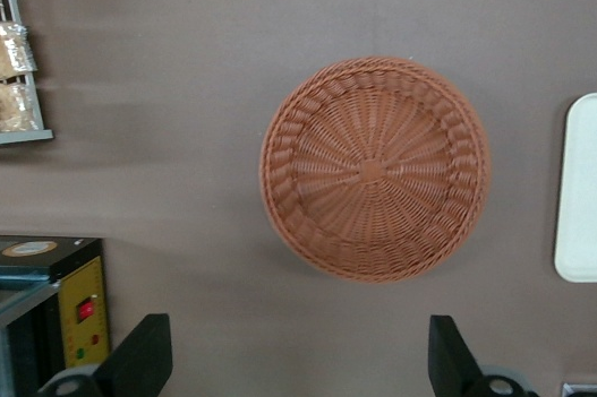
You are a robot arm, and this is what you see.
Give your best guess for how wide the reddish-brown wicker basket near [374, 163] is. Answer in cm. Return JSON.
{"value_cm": 28.8}
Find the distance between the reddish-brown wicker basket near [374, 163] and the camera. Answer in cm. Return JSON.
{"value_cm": 59.7}
